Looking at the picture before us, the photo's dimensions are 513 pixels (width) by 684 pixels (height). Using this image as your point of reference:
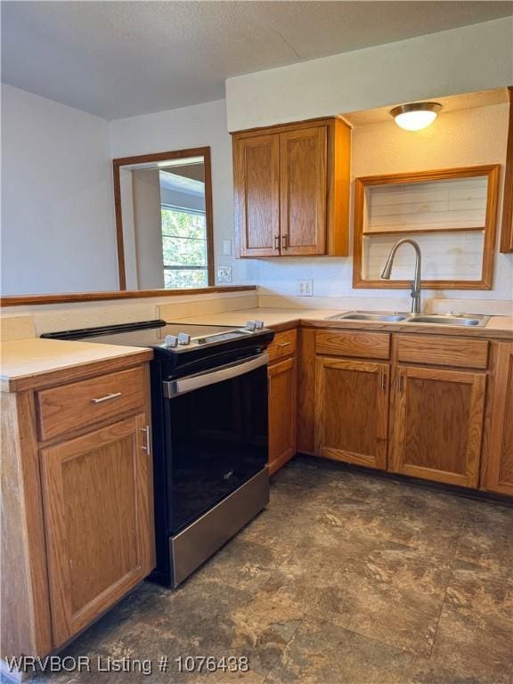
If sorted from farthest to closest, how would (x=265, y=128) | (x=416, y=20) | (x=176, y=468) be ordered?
(x=265, y=128)
(x=416, y=20)
(x=176, y=468)

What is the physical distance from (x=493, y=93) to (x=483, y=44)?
23 cm

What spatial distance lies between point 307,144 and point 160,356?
69.2 inches

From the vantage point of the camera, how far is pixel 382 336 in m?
2.36

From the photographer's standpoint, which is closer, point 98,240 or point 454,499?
point 454,499

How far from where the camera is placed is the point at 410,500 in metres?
2.27

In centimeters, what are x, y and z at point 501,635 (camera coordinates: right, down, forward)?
(76, 90, 141)

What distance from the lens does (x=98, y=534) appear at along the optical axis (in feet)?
4.46

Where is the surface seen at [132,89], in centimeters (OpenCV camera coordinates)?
(-80, -163, 296)

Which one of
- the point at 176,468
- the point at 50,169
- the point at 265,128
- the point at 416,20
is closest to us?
the point at 176,468

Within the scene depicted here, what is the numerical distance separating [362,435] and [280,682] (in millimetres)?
1403

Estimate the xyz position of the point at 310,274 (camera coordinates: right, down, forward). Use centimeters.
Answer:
(36, -45, 307)

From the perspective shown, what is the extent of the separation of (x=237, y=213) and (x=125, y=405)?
6.08 feet

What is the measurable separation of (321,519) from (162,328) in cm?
113

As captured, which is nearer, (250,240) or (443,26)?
(443,26)

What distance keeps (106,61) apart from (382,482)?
9.05 ft

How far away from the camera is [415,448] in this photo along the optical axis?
2355 mm

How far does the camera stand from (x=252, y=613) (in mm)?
1509

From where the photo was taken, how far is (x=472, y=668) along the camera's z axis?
4.25 ft

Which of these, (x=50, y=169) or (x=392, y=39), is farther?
(x=50, y=169)

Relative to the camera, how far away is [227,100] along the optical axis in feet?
9.27

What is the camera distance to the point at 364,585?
5.40 ft

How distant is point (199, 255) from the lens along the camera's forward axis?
6.49m
